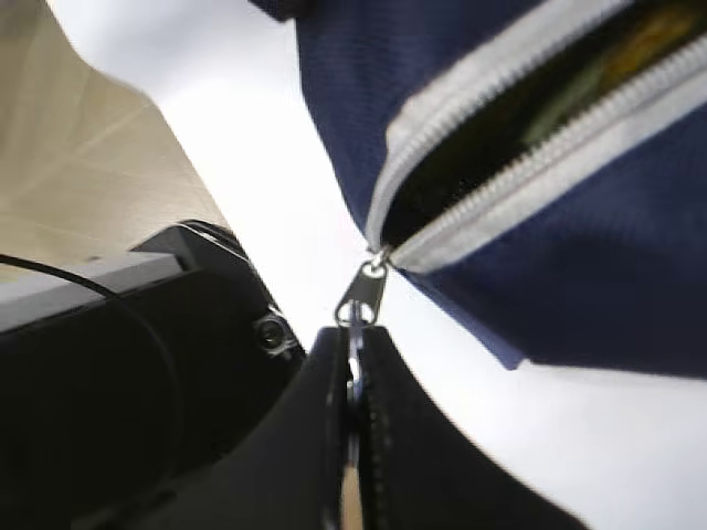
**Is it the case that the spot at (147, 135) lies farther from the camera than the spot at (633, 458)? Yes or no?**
yes

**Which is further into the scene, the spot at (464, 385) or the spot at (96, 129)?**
the spot at (96, 129)

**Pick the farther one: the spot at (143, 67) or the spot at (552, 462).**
the spot at (143, 67)

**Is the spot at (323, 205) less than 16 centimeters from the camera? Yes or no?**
no

